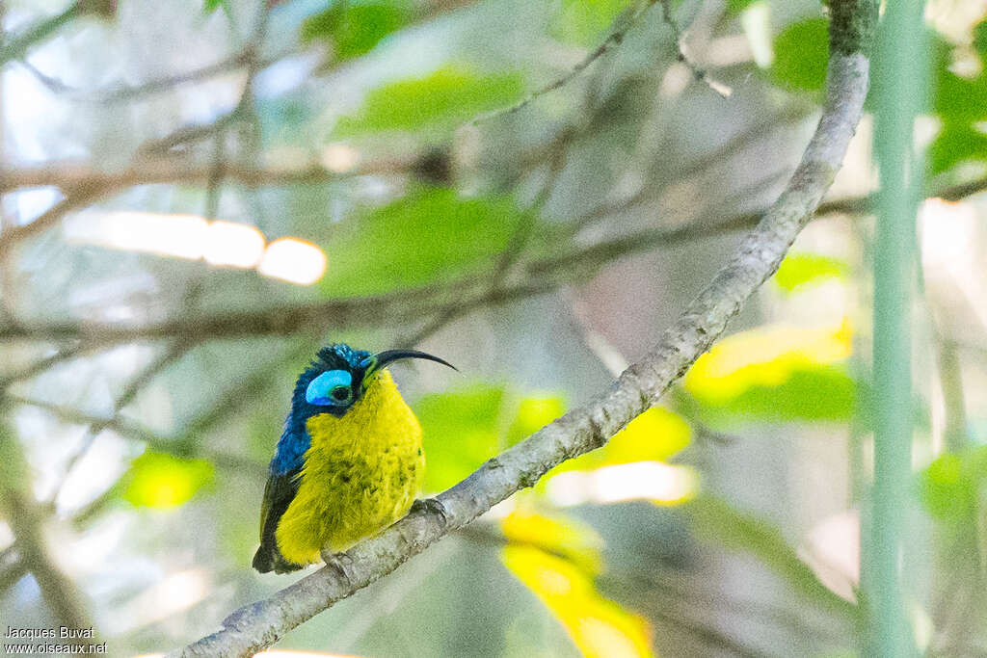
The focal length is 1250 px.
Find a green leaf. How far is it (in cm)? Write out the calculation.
Position in the image: (418, 241)
Edge pixels: (328, 269), (521, 211)
Size in the image = sqrt((521 - 328)^2 + (269 - 211)^2) = 202 px
Physical size ≈ 9.0 cm
Depth = focal length * physical size / size in the image = 1250 * 9.0 / 202 = 55.7 cm
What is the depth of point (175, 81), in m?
0.54
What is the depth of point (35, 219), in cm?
52.1
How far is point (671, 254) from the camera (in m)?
0.59
